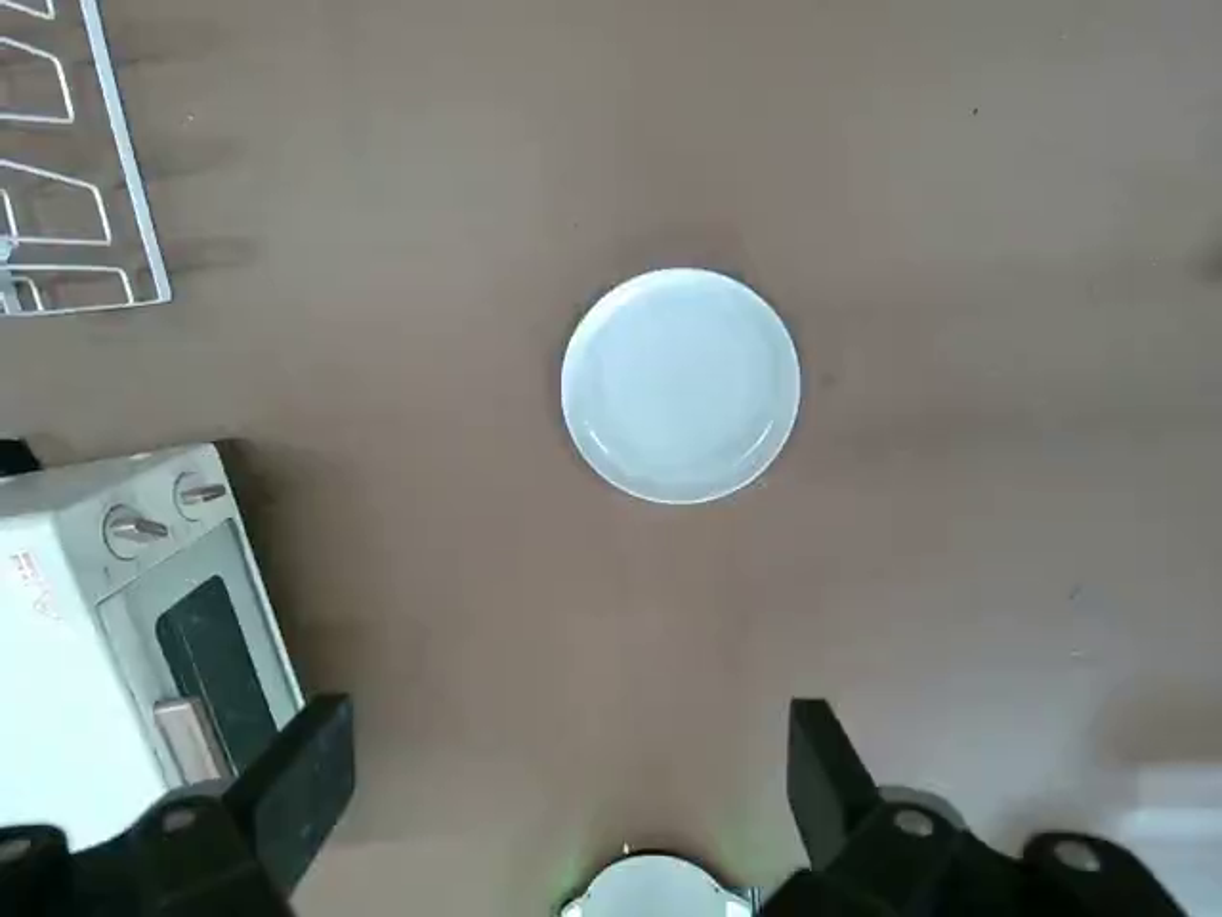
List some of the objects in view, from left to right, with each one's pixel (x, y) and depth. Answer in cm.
- white wire dish rack: [77, 230], 58.7 cm
- white toaster oven: [144, 656], 49.0 cm
- white plate: [680, 386], 58.5 cm

